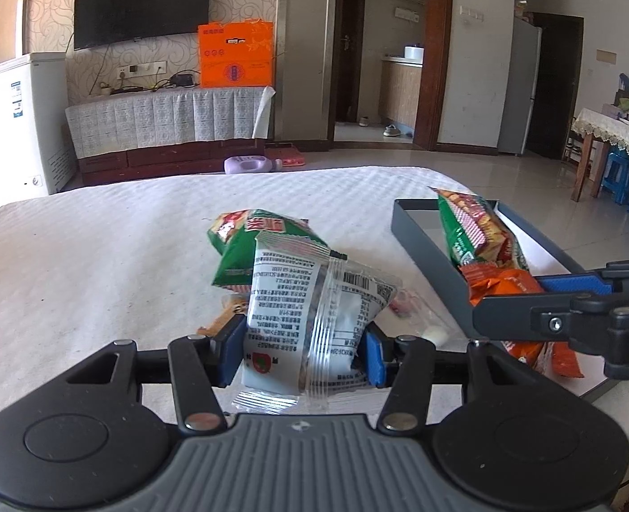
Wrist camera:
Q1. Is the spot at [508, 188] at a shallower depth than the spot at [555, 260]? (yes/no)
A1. no

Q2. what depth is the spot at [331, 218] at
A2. about 43.6 cm

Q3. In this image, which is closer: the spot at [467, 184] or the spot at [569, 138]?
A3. the spot at [467, 184]

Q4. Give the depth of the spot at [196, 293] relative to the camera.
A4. about 29.4 cm

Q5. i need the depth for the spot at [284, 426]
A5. about 5.8 cm

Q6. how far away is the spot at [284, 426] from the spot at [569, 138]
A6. about 446.1 cm

